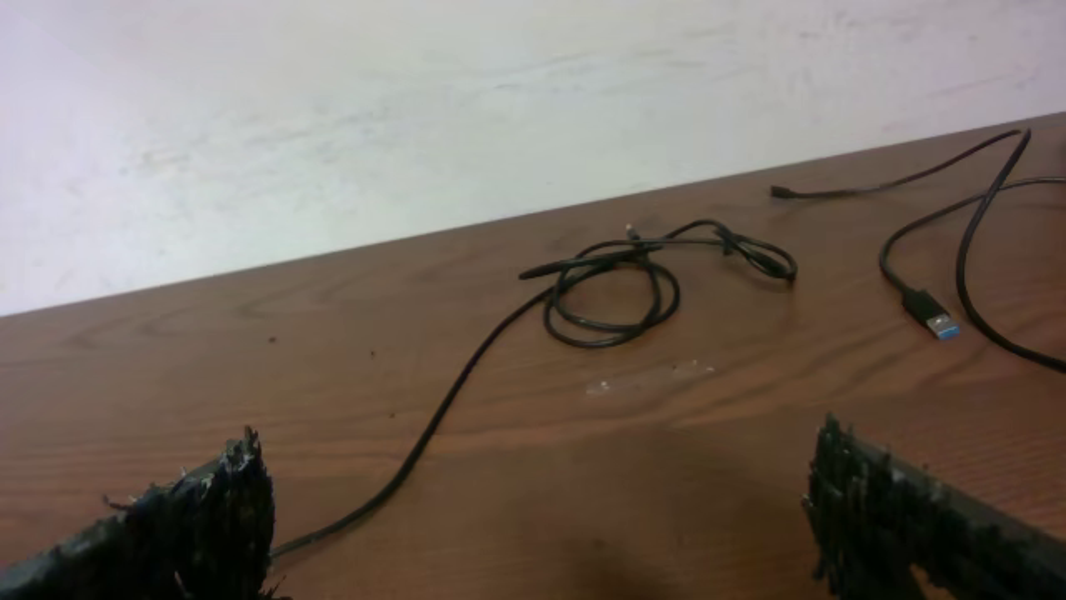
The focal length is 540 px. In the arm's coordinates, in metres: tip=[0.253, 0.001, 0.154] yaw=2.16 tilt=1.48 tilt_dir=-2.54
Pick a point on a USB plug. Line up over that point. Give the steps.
USB plug: at (923, 307)
Spot straight below the gripper: below the image
Error right in the image ≈ 0.232 m
Error up in the image ≈ 0.239 m
Image right, in the arm's axes = (cos(yaw), sin(yaw)) = (cos(2.16), sin(2.16)) = (-0.556, 0.831)
Image up, in the arm's axes = (-sin(yaw), cos(yaw)) = (-0.831, -0.556)
Move = error right × image right + error up × image up = 0.232 × (-0.556, 0.831) + 0.239 × (-0.831, -0.556) = (-0.328, 0.060) m
Goal = tip + move = (0.253, 0.001) + (-0.328, 0.060) = (-0.075, 0.061) m
Length of the move = √((-0.328)² + 0.060²) = 0.333 m
Already lined up (within 0.02 m)? 0.333 ≥ 0.02, so no
